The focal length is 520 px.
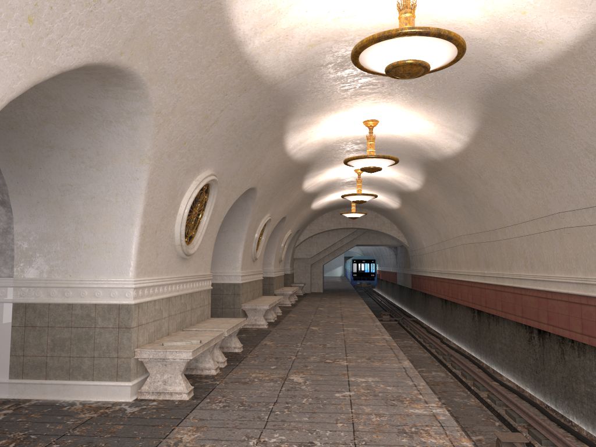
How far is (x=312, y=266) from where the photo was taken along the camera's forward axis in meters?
26.1

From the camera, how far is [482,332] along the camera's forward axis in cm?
1280

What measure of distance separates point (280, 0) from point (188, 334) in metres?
4.04

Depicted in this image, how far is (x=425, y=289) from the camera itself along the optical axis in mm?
20430

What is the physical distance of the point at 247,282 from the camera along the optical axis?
1212 cm

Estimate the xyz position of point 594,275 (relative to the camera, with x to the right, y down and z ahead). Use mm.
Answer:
(4025, 699, 7005)

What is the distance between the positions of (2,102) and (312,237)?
2196 cm

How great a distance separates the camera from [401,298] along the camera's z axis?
94.3ft

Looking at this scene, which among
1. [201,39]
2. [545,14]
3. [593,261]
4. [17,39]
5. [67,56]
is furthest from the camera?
[593,261]

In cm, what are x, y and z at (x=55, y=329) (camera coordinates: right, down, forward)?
(-251, 110, 532)

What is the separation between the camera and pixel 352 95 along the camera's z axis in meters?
7.89

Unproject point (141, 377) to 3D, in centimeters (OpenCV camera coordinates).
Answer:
(-166, 163, 548)

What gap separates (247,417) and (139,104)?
2947 mm

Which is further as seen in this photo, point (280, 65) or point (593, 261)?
point (593, 261)

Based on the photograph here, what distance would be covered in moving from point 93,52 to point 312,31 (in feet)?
8.83

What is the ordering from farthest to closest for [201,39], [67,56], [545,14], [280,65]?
[280,65]
[545,14]
[201,39]
[67,56]

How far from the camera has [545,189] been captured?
7.83 metres

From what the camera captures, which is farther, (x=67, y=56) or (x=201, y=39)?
(x=201, y=39)

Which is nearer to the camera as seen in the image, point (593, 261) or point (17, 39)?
point (17, 39)

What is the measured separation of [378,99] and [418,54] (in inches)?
153

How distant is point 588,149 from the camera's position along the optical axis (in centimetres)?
620

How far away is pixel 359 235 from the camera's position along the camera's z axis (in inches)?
995

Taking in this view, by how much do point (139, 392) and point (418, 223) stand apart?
14.6m
